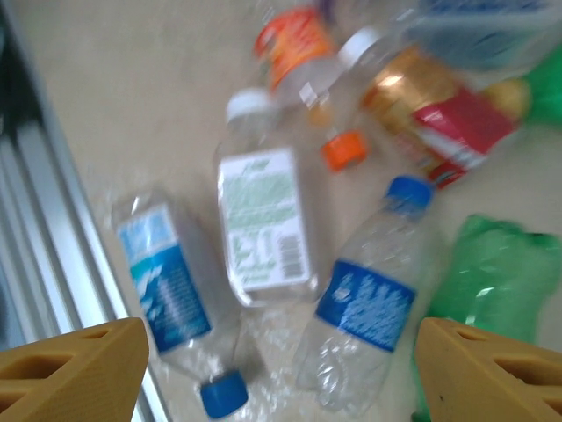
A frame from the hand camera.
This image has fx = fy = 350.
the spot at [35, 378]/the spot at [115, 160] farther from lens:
The spot at [115, 160]
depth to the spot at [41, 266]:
0.297 m
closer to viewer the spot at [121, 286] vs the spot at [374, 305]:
The spot at [374, 305]
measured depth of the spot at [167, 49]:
0.321 m
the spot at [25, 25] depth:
0.344 m
